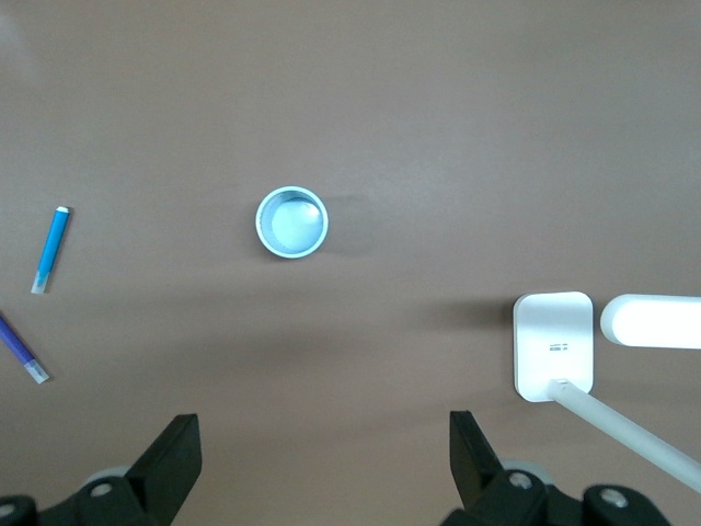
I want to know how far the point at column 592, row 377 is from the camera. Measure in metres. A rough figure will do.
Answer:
Looks like 0.65 metres.
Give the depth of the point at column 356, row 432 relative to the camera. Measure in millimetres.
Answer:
The depth is 661 millimetres.
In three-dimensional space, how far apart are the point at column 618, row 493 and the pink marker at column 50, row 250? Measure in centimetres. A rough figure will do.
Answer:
Around 71 centimetres, point to point.
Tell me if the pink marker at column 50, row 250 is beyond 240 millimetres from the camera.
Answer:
yes
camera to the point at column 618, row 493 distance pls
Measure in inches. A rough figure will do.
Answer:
Looks like 4 inches.
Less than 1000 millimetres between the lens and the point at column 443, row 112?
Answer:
yes
